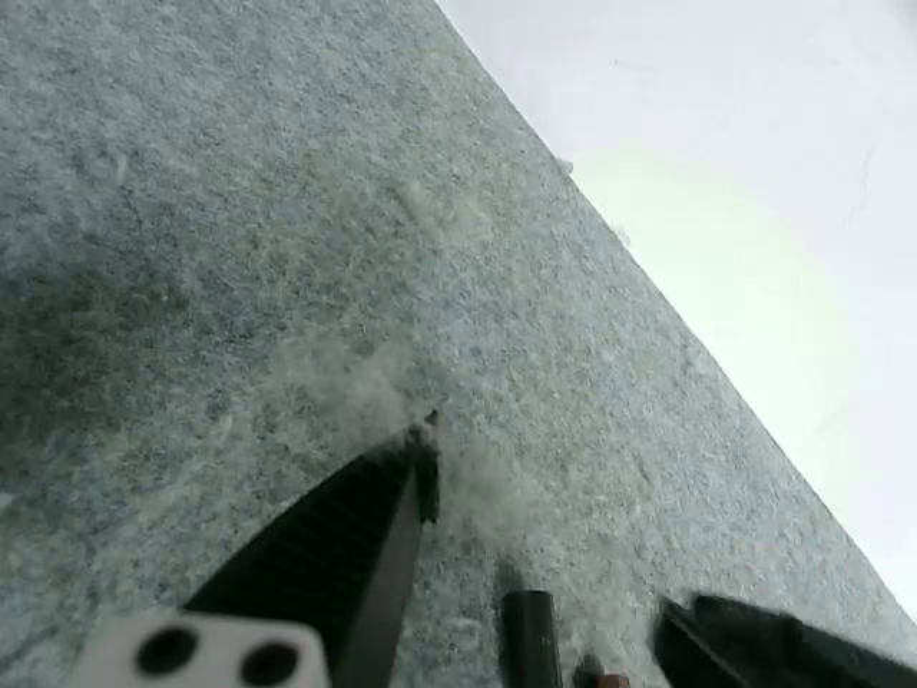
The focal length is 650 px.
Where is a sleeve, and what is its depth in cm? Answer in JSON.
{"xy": [530, 641], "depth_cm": 22.3}
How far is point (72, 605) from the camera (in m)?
0.147
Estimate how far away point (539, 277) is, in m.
0.352
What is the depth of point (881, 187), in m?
0.375
